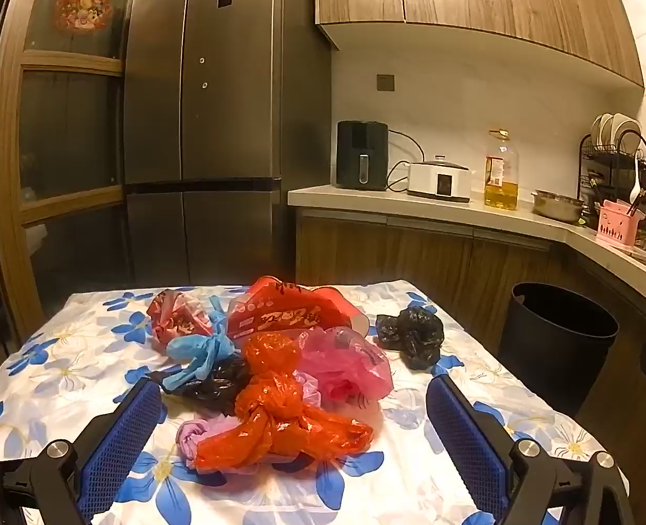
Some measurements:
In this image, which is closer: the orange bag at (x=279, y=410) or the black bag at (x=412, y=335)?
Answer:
Closer: the orange bag
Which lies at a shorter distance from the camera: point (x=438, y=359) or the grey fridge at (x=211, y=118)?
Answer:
Point (x=438, y=359), by the look of it.
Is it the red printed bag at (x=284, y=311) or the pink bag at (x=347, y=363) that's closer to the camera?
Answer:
The pink bag.
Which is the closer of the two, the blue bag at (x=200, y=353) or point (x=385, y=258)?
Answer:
I'd say the blue bag at (x=200, y=353).
